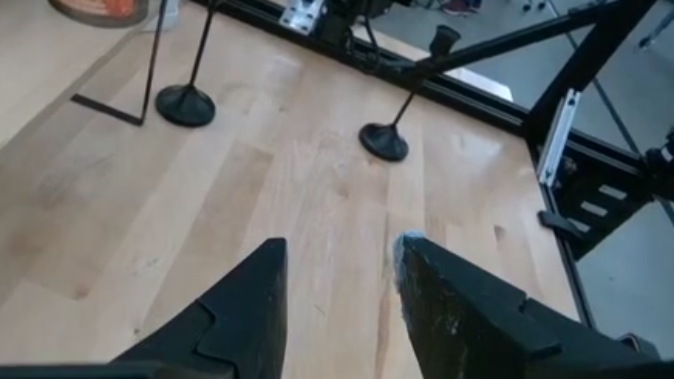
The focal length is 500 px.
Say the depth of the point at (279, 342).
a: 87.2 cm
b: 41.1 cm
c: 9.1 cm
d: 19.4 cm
c
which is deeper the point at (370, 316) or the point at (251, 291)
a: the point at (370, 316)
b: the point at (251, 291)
a
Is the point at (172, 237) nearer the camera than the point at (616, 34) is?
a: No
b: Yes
b
